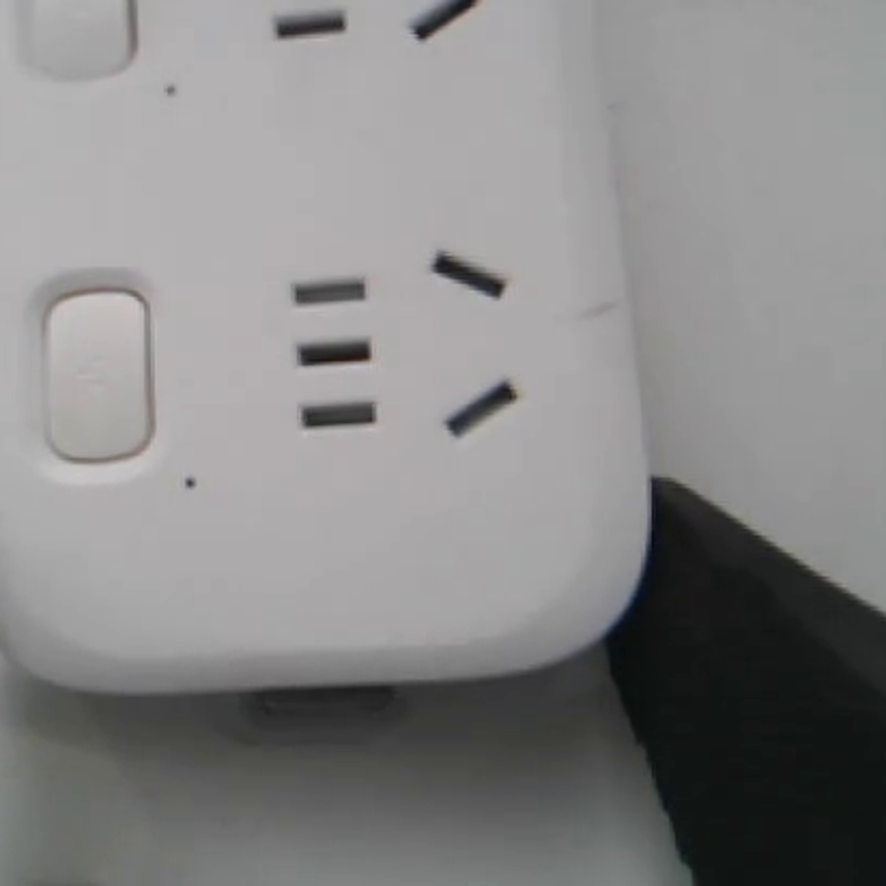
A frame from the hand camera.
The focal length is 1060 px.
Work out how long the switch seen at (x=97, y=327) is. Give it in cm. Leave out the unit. 1.7
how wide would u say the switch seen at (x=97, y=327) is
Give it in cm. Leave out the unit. 1.0
